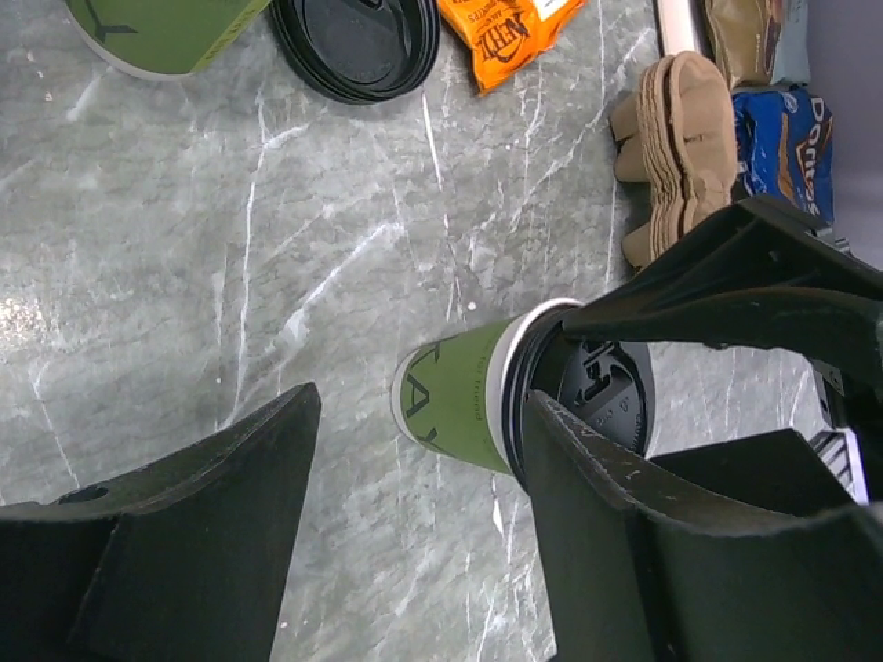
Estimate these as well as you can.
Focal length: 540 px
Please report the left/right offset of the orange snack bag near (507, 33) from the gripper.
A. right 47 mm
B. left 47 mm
A

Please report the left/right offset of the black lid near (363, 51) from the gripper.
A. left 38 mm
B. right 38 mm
A

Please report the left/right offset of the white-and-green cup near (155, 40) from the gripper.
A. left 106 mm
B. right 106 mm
A

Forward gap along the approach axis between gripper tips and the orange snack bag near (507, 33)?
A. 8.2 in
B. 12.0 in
B

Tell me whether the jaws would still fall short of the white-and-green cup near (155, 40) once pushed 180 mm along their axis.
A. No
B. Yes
A

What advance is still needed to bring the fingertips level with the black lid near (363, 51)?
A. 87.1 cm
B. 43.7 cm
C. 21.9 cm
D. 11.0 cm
C

